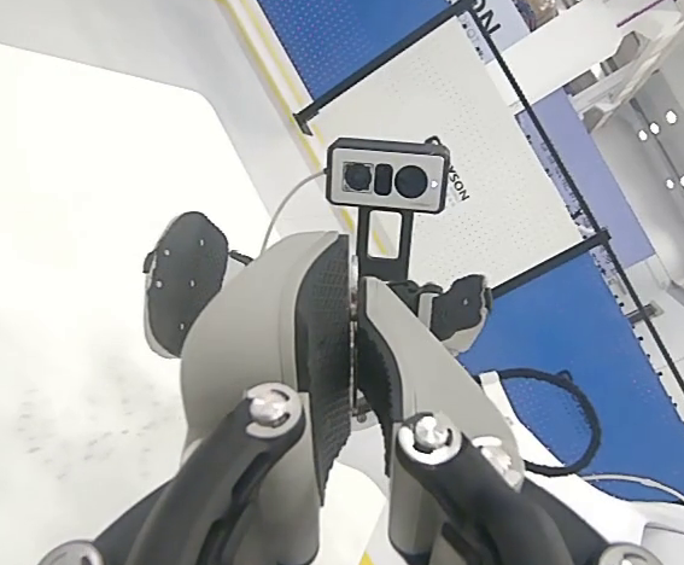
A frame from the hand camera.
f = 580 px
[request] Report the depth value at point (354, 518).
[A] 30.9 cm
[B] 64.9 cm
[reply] B
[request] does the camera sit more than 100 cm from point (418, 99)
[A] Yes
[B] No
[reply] A
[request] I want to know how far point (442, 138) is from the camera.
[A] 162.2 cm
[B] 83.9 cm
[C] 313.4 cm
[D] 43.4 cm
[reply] C
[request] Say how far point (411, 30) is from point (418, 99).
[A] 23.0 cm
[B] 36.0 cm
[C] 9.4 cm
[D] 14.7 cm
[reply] B
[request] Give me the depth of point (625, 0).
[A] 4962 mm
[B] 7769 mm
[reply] A
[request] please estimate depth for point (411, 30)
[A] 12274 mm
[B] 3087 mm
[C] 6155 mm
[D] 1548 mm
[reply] B
